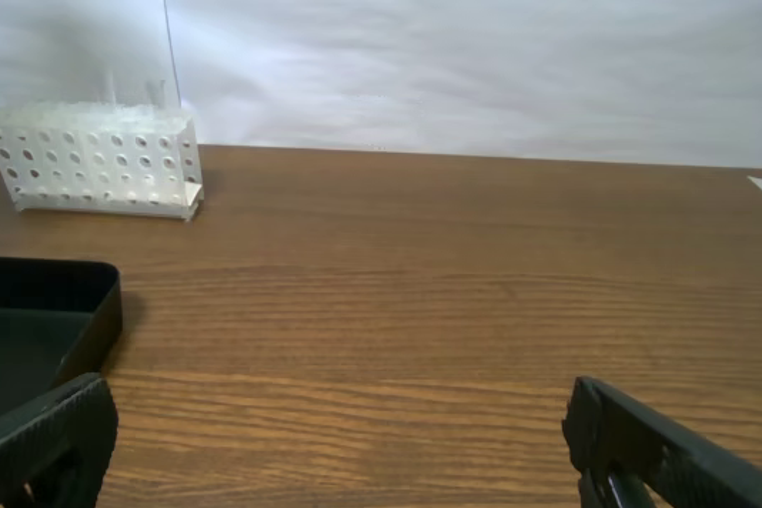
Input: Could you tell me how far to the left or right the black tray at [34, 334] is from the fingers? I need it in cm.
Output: left: 22.2
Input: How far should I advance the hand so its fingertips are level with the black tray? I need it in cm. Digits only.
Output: 15.6
